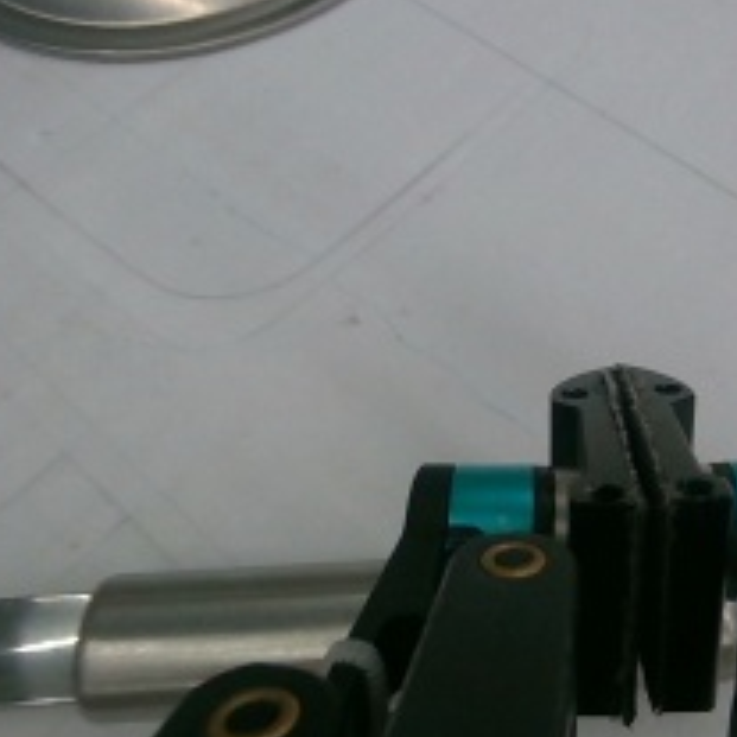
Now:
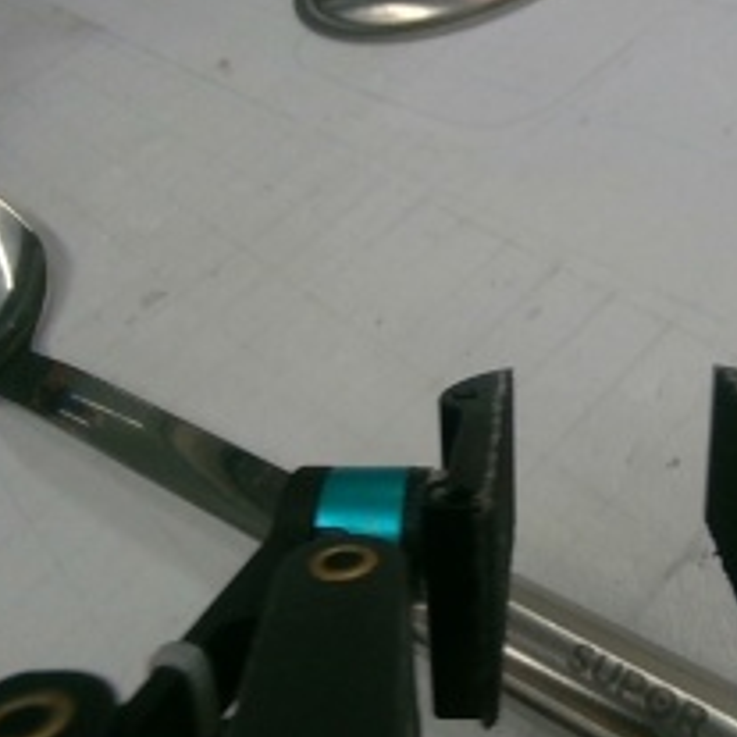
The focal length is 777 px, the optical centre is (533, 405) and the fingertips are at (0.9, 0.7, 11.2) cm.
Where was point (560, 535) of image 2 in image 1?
out of view
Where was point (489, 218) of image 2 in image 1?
[168, 520]
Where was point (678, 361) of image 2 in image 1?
out of view
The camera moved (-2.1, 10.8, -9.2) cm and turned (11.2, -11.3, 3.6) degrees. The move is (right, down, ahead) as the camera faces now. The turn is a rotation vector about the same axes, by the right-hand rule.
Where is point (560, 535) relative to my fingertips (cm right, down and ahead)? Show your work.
Same point in image 1: out of view, so can't triangulate
Depth by eye: about 16.4 cm
Right of the camera = (x - centre x) * depth / focal length = (560 - 533) * 16.4 / 777 = 0.6 cm
Down from the camera = (y - centre y) * depth / focal length = (535 - 405) * 16.4 / 777 = 2.7 cm
Offset = (right, down, depth) - fingertips = (0.6, 2.7, 16.4) - (0.9, 0.7, 11.2) = (-0.3, 2.0, 5.2) cm
Would closing now pinch that exact spot? no
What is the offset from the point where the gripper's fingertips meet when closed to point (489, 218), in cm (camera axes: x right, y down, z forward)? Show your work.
Same point in image 1: (168, 520)
Lens distortion: small
With the camera's turn undone = (168, 520) rotated by (-11.2, 11.3, -3.6) degrees = (341, 686)
Parallax in y = 686 - 218 = 468 px
Pixels from centre = 686 - 405 = 281 px
Depth = (focal length * move down - pixels from centre * move ahead) / parallax = (777 * 10.8 - 281 * (-9.2)) / 468 = (8391.6 - (-2585.2)) / 468 = 10976.8 / 468 = 23.5 cm
Right of the camera = (x - centre x) * depth / focal length = (489 - 533) * 23.5 / 777 = -1.3 cm
Down from the camera = (y - centre y) * depth / focal length = (218 - 405) * 23.5 / 777 = -5.7 cm
Offset = (right, down, depth) - fingertips = (-1.3, -5.7, 23.5) - (0.9, 0.7, 11.2) = (-2.2, -6.4, 12.3) cm
Would closing now pinch that exact spot? no
